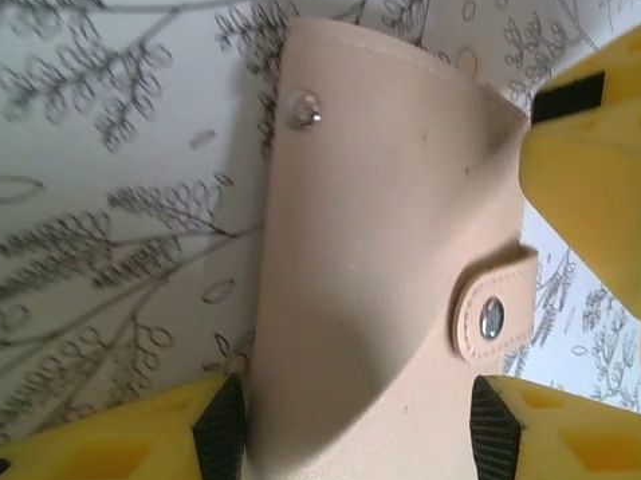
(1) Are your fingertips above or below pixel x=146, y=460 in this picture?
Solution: Above
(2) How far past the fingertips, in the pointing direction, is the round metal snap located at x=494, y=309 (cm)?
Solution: 3.2 cm
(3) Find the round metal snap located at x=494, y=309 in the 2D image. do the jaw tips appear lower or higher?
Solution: Lower
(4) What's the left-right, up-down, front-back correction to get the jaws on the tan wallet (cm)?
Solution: Right 0.8 cm / up 1.4 cm / forward 1.6 cm
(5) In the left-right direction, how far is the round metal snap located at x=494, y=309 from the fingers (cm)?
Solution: Right 3.3 cm
